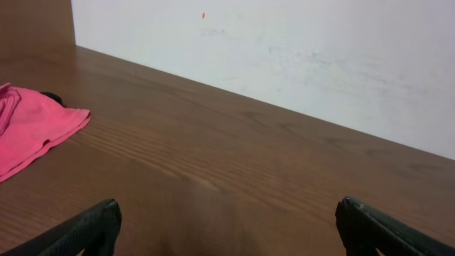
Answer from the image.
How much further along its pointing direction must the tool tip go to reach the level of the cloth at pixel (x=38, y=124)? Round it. Around 0.24 metres.
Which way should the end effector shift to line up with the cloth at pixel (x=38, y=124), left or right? Left.
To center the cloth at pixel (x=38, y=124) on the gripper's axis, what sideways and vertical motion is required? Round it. 0.29 metres left / 0.07 metres down.
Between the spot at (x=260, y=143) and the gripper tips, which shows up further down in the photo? The gripper tips.
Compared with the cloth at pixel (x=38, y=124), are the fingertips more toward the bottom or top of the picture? Bottom.
